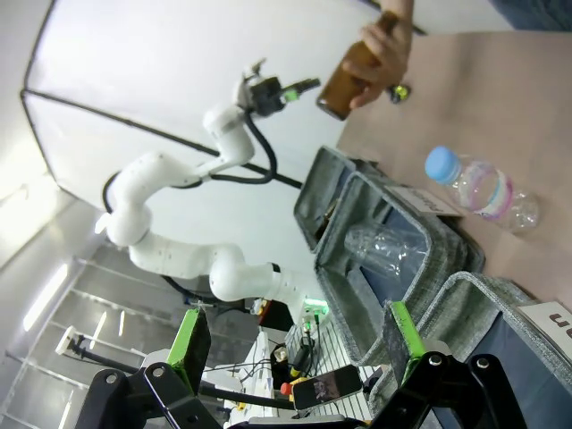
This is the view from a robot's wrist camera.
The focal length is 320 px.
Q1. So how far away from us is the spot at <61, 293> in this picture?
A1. Maybe 345.2 cm.

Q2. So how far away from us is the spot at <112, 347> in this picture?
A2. Maybe 338.6 cm.

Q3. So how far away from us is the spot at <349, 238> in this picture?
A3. Maybe 58.8 cm.

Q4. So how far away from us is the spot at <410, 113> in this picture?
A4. Maybe 65.1 cm.

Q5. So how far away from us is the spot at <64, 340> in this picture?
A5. Maybe 55.8 cm.

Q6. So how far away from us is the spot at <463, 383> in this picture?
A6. Maybe 8.5 cm.

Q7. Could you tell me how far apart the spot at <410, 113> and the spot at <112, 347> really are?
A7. approx 405.8 cm

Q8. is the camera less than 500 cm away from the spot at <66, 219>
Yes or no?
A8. Yes

